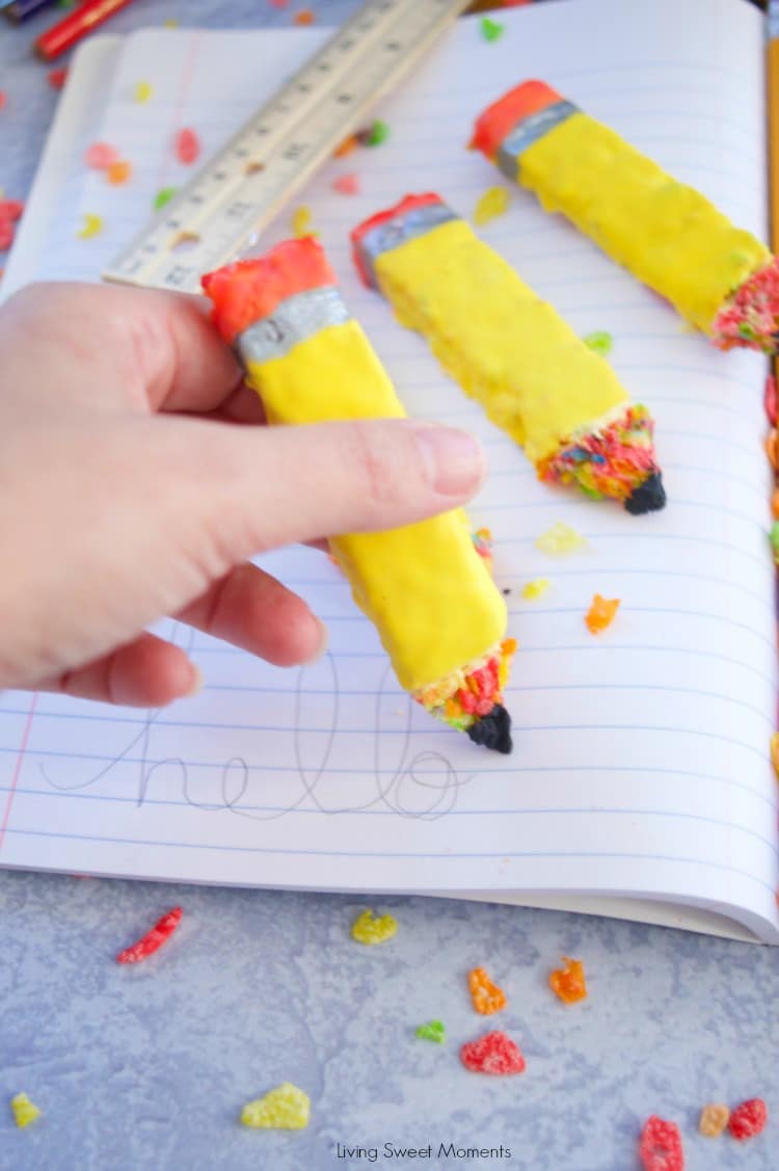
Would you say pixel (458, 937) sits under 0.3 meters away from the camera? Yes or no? No
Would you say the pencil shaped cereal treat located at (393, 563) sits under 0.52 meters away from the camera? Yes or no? Yes
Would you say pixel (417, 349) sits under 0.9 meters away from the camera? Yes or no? Yes
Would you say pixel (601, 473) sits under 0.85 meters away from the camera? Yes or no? Yes
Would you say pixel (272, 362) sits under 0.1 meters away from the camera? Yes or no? No
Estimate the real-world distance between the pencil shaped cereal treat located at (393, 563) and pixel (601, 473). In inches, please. Approx. 2.8 inches
